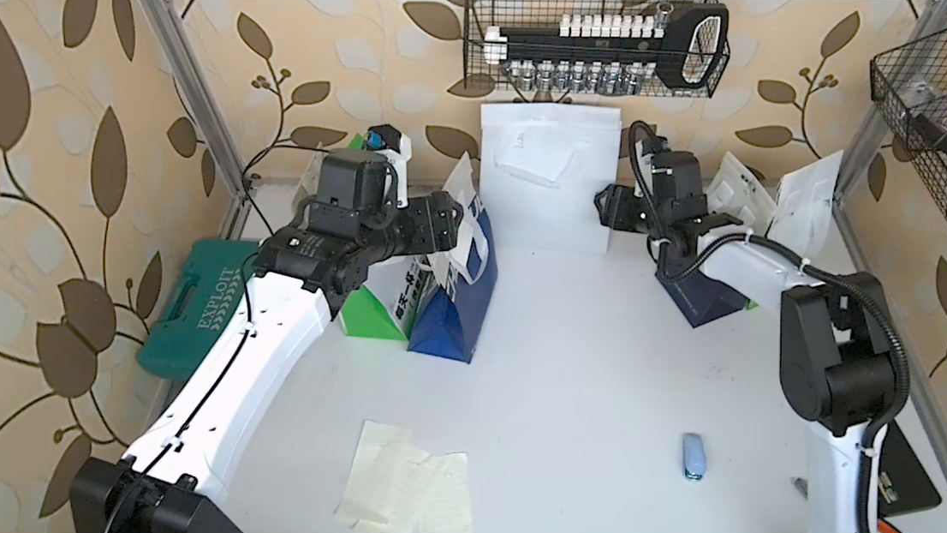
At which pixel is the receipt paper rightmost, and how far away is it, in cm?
(664, 512), 84.4 cm
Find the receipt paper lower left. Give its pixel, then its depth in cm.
(445, 499), 85.9 cm
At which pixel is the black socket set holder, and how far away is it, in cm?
(681, 45), 85.1 cm
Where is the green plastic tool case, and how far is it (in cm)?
(205, 263), 105.0 cm
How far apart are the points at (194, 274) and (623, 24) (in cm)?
77.8
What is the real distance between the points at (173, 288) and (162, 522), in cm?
72.9
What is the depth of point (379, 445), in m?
0.904
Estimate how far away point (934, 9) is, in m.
0.954
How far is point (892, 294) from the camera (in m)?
1.114
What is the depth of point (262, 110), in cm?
114.8
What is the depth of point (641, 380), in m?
0.976
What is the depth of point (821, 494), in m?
0.631
